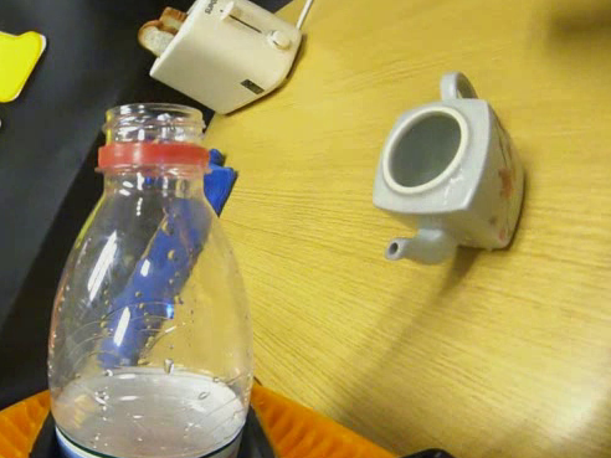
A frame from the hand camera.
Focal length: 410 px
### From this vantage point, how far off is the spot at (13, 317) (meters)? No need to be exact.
It's 0.51 meters away.

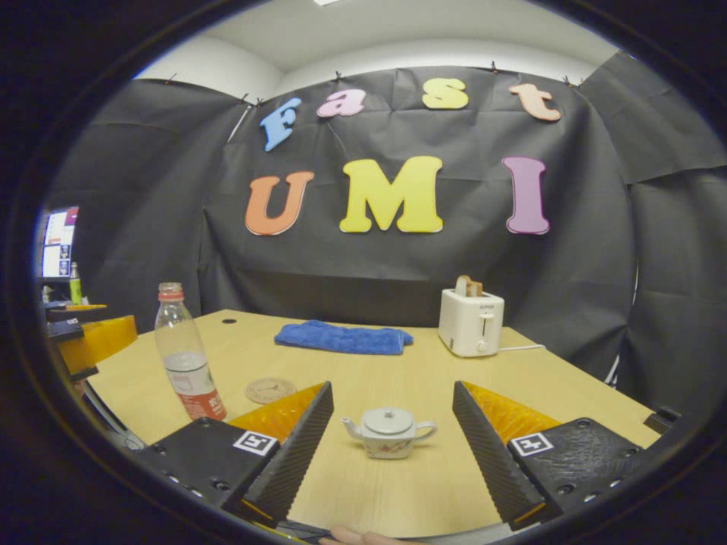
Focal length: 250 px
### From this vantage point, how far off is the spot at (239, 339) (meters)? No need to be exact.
It's 0.61 meters away.

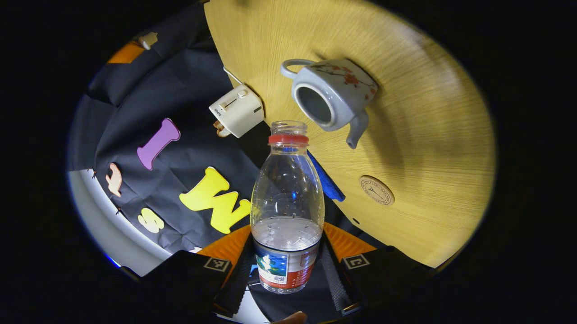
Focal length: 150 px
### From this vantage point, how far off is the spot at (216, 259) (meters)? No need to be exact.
It's 0.06 meters away.

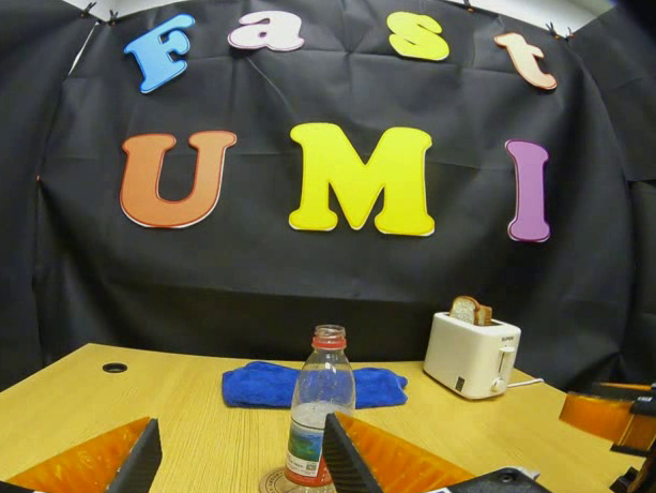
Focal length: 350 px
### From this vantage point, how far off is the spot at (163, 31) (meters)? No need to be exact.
It's 0.78 meters away.

